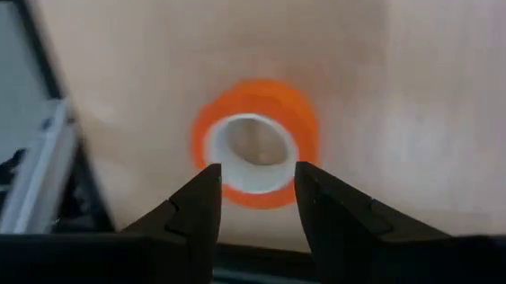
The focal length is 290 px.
The remaining forward travel before the fingers are even with the orange tape roll near (x=253, y=143) is 5.5 centimetres.
